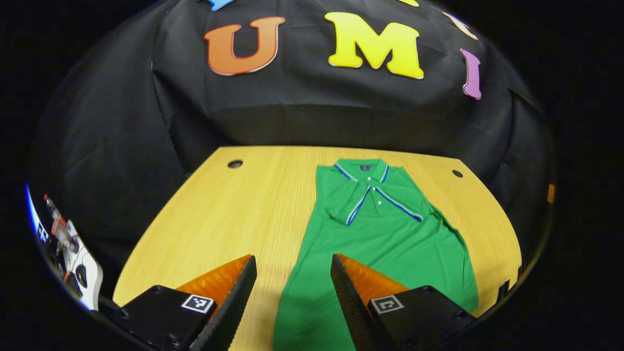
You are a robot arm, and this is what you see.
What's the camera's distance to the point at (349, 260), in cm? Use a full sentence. Along the camera's viewing axis, the point at (349, 260) is 12.4 cm out.
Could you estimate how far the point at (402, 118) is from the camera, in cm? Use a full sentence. The camera depth at the point at (402, 118) is 54.7 cm.
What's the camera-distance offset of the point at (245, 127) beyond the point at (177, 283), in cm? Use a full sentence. The additional distance from the camera to the point at (245, 127), beyond the point at (177, 283), is 42.1 cm.
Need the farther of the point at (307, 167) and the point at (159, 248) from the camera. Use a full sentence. Of the point at (307, 167) and the point at (159, 248), the one with the larger depth is the point at (307, 167).
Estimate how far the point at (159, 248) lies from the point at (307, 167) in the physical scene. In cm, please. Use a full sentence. Going straight from the point at (307, 167) to the point at (159, 248) covers 45.0 cm.
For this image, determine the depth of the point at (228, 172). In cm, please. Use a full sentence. From the viewpoint of this photo, the point at (228, 172) is 48.4 cm away.
